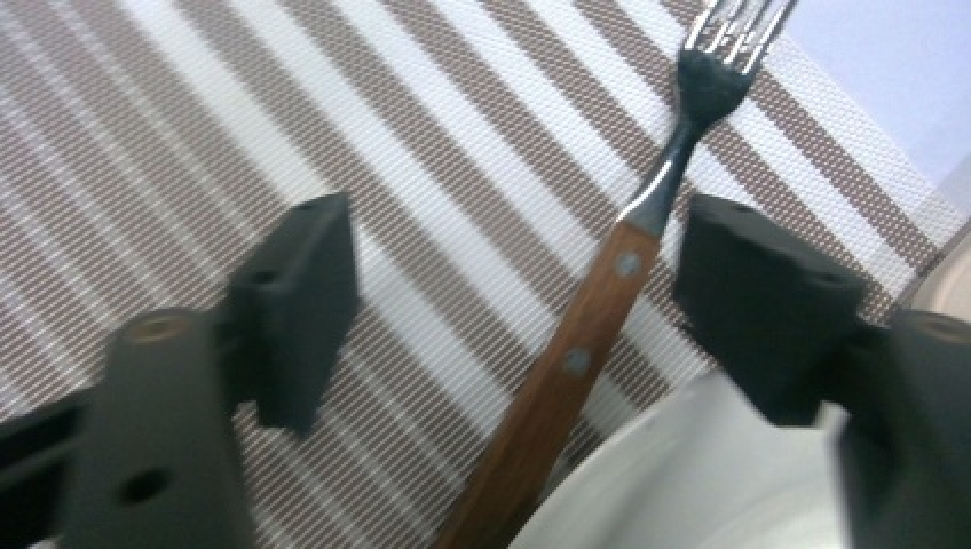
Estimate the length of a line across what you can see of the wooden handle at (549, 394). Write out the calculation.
Physical size ~ 1.5 cm
Opposite edges: (526, 381), (580, 411)
Size in the image = sqrt((580 - 526)**2 + (411 - 381)**2) = 62 px
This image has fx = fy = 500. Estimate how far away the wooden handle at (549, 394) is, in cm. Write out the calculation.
Distance = focal length * physical size / size in the image = 500 * 1.5 / 62 = 12.1 cm
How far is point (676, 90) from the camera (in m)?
0.146
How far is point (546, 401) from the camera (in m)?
0.119
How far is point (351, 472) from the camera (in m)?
0.116
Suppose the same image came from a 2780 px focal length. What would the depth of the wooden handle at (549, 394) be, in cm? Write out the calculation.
Distance = focal length * physical size / size in the image = 2780 * 1.5 / 62 = 67.3 cm
